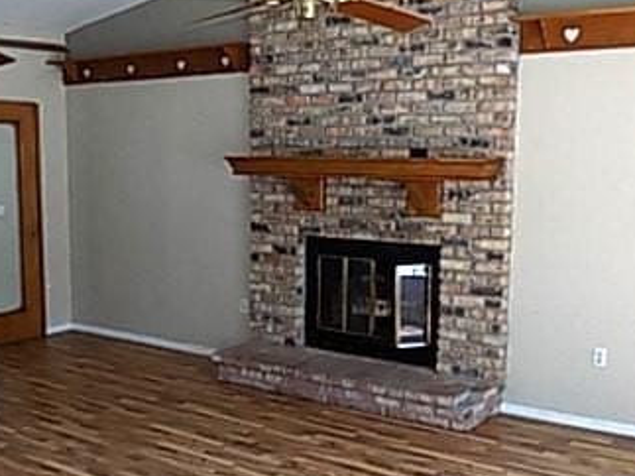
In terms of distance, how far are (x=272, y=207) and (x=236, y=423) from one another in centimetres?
178

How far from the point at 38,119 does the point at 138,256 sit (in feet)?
4.85

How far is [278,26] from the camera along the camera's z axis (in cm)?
641

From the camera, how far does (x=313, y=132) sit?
628 cm

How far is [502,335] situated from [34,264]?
13.7 feet

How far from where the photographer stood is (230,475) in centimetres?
452

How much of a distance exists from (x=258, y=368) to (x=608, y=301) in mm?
2309

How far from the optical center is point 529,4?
17.8 feet

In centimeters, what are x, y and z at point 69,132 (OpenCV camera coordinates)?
(-217, -92, 787)

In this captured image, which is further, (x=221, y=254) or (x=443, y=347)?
(x=221, y=254)

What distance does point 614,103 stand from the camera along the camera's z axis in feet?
17.1

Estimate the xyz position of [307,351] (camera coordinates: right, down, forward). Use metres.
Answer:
(-0.07, 0.80, 6.36)

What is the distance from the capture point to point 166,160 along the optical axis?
7205 mm

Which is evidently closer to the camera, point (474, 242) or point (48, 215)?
point (474, 242)

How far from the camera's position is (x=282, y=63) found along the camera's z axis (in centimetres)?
639

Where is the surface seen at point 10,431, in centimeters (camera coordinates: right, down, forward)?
(-180, 113, 517)

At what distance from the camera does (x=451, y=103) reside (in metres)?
5.68

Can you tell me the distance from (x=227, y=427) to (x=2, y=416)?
1422mm

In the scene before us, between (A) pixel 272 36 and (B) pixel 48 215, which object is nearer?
(A) pixel 272 36

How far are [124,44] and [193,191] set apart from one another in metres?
1.38

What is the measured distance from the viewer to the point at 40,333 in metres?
7.76
